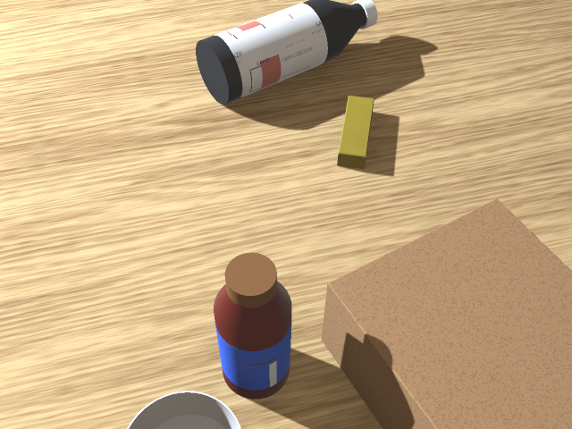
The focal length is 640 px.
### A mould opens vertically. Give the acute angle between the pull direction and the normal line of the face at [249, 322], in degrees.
64

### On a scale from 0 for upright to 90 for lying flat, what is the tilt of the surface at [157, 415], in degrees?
8

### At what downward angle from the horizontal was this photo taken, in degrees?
51

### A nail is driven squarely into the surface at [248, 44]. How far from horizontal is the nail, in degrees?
64

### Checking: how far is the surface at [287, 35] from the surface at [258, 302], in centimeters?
34

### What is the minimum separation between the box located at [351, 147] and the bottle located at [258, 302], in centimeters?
19

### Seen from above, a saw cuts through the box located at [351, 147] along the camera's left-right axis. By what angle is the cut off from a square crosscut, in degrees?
9

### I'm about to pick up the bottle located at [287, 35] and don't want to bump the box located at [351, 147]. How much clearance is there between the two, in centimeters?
5

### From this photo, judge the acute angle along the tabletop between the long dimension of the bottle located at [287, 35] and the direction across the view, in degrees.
33

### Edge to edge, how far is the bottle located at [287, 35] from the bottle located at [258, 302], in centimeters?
24

